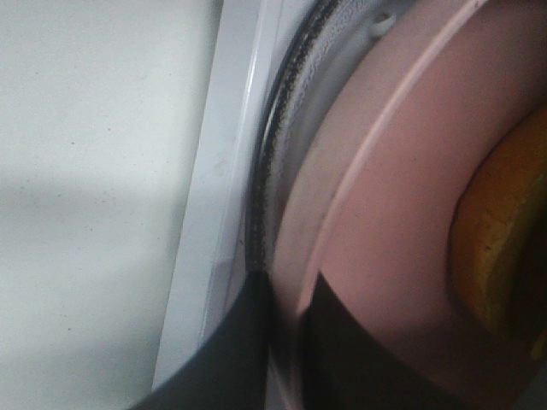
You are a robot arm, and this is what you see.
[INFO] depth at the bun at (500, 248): 15.0 cm
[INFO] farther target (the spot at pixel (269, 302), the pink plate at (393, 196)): the pink plate at (393, 196)
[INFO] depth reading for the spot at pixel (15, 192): 14.5 cm
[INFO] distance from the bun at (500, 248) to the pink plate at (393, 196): 4.3 cm
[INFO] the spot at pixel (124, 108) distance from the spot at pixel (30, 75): 3.2 cm
